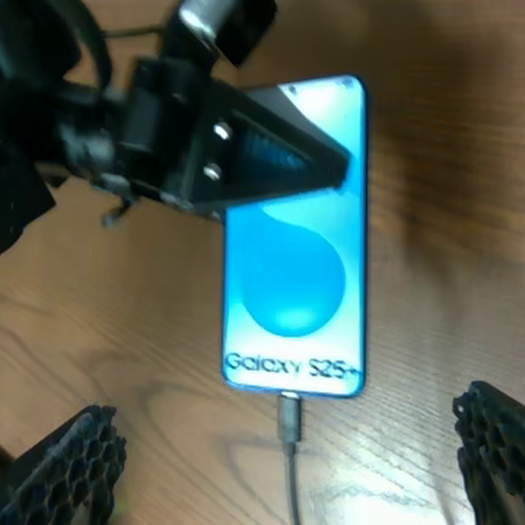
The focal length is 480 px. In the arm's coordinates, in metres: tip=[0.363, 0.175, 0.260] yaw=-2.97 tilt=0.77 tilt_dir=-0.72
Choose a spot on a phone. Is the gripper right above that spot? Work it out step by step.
Phone: at (293, 347)
Spot straight below the gripper: (476, 360)
Gap right in the picture ~ -0.062 m
Gap up in the picture ~ 0.012 m
Picture right, in the arm's axes = (cos(yaw), sin(yaw)) = (cos(-2.97), sin(-2.97)) = (-0.985, -0.171)
Picture up, in the arm's axes = (-sin(yaw), cos(yaw)) = (0.171, -0.985)
Move = gap right * picture right + gap up * picture up = -0.062 * (-0.985, -0.171) + 0.012 * (0.171, -0.985) = (0.063, -0.001) m
New position = tip + move = (0.363, 0.175) + (0.063, -0.001) = (0.426, 0.174) m
Distance to move = sqrt(0.063**2 + (-0.001)**2) = 0.063 m
Lined up (within 0.02 m)? 0.063 >= 0.02, so no
